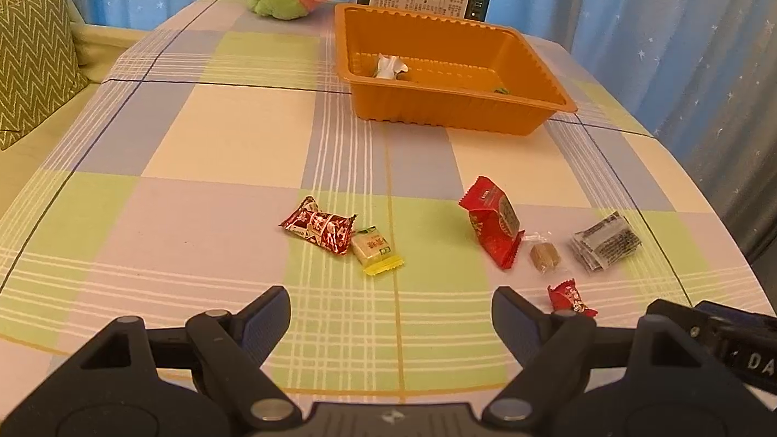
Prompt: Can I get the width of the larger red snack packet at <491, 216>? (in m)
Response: I'd estimate 0.034 m.

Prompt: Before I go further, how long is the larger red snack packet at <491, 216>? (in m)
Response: Roughly 0.069 m.

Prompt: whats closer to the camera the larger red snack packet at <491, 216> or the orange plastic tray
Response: The larger red snack packet, by the look of it.

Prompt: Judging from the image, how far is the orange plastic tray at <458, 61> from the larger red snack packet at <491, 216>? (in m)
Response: Approximately 0.342 m.

